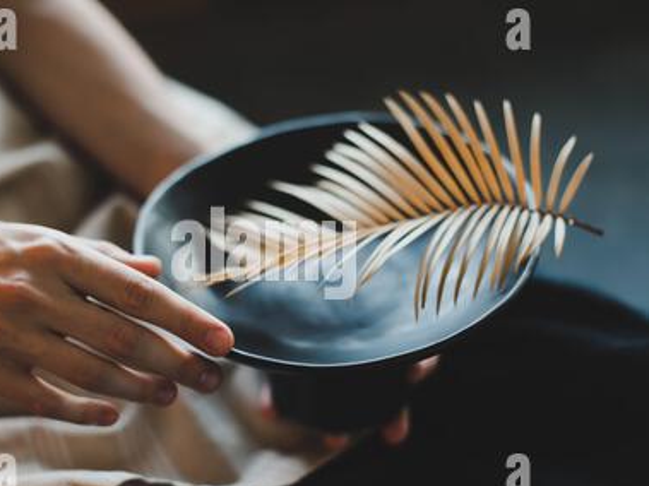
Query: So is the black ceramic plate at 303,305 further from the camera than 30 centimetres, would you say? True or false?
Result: true
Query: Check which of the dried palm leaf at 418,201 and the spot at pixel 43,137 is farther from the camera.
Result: the spot at pixel 43,137
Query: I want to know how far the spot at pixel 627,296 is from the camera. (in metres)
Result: 0.720 metres
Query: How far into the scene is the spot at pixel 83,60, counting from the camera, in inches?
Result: 30.1 inches
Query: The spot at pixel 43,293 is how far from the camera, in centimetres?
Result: 57.2 centimetres
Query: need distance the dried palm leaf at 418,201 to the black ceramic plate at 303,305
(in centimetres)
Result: 7.7 centimetres
